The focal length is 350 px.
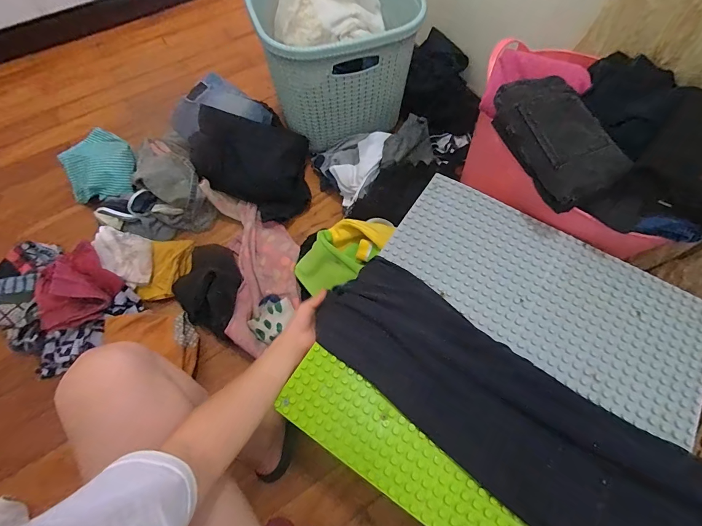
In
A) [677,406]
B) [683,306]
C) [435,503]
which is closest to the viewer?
[435,503]

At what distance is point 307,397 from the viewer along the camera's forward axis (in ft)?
1.69

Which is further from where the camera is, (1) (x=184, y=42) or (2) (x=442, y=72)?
(1) (x=184, y=42)

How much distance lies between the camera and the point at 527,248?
614mm

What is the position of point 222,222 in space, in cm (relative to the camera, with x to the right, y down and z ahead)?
(-36.0, -11.3, 99.8)

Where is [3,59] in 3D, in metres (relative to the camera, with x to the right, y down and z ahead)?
(-1.232, -0.721, 1.260)

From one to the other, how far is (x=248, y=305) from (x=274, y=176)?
37.4 cm

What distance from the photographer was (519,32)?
84.4 centimetres

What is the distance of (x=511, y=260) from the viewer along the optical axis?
1.985ft

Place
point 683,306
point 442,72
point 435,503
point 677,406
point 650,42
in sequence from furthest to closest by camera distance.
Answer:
1. point 442,72
2. point 650,42
3. point 683,306
4. point 677,406
5. point 435,503

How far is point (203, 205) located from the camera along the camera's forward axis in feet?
3.12

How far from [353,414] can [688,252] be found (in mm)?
718

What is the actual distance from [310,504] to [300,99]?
916 mm

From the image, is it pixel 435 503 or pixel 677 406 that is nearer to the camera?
pixel 435 503

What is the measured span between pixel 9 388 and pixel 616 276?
4.160 feet

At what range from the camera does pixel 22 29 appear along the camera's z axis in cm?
125.7

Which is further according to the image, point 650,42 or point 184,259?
point 184,259

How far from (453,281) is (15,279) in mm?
1010

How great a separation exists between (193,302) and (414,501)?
61.2cm

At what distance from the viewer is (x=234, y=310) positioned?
31.80 inches

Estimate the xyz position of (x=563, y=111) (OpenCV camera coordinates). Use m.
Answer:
(0.347, -0.248, 0.581)

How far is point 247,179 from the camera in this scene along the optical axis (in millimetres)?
974

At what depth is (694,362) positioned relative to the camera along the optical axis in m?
0.52
